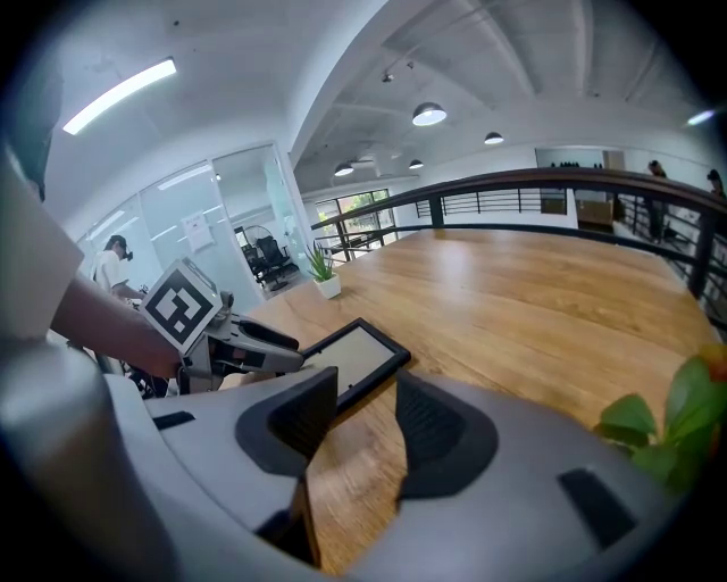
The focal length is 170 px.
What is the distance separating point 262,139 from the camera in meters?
1.695

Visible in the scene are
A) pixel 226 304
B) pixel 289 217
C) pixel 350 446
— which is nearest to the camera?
pixel 350 446

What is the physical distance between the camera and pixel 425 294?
308 millimetres

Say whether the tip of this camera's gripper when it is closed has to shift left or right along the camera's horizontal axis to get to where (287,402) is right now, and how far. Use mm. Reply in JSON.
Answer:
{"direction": "left", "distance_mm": 27}

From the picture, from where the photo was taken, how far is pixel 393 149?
4.537 metres

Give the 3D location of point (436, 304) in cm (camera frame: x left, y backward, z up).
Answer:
(-11.9, -27.3, -2.9)

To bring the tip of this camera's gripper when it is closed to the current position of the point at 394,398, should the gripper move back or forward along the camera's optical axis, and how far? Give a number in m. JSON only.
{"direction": "forward", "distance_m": 0.047}

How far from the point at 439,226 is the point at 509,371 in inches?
35.76

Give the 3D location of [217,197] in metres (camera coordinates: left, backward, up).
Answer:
(1.888, -1.628, 1.138)

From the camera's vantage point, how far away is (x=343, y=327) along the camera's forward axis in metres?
0.264

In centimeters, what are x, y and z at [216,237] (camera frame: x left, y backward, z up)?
(189.4, -172.3, 62.8)

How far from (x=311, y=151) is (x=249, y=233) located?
2.674m

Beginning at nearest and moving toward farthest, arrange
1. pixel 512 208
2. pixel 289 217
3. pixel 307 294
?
pixel 307 294
pixel 289 217
pixel 512 208

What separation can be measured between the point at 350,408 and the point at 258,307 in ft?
1.486

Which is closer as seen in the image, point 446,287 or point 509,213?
point 446,287

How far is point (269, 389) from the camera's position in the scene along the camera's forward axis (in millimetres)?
71

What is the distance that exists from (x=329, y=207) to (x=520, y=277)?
5394 mm

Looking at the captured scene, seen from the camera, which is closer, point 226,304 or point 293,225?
point 226,304

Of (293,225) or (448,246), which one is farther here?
(293,225)

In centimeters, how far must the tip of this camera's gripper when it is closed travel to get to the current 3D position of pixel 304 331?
22.5

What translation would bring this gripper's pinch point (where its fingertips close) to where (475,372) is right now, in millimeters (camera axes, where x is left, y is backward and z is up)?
(-121, -43, -36)

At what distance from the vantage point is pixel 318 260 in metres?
0.371

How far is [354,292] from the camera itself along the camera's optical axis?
0.394m

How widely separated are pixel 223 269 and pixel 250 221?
2.260 metres

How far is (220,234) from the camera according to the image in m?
1.752

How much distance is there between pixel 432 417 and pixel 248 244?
180.81 inches

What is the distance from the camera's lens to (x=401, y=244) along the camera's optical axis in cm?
67.4
